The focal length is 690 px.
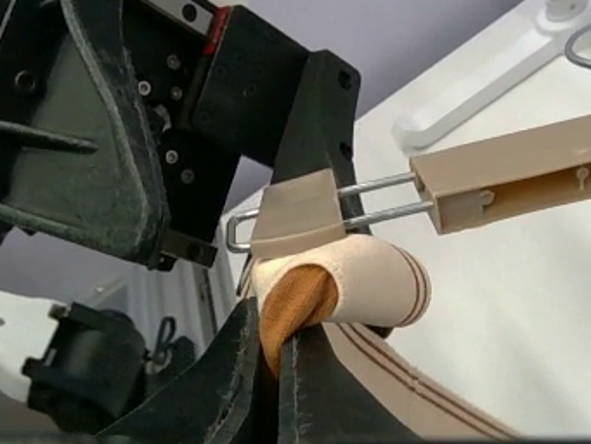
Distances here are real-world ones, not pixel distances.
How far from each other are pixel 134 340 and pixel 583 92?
1.356ft

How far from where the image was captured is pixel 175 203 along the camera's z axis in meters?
0.253

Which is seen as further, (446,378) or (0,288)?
(0,288)

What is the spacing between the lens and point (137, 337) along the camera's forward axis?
528mm

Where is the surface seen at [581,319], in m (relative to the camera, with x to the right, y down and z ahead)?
(0.182, 0.062, 0.432)

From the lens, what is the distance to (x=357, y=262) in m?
0.133

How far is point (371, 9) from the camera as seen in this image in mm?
704

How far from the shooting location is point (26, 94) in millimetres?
189

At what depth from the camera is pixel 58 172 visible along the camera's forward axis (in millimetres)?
168

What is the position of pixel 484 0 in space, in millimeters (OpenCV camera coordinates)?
(201, -235, 724)

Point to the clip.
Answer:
(307, 212)

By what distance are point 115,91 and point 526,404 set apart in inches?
13.60

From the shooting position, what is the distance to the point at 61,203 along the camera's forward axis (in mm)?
161

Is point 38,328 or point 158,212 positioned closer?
point 158,212

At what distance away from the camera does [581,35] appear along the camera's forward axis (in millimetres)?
589

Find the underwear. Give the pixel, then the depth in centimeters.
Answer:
(295, 299), 12.1 centimeters

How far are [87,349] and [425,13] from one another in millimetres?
479

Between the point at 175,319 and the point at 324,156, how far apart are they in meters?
0.491

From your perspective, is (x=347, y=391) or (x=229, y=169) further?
(x=229, y=169)
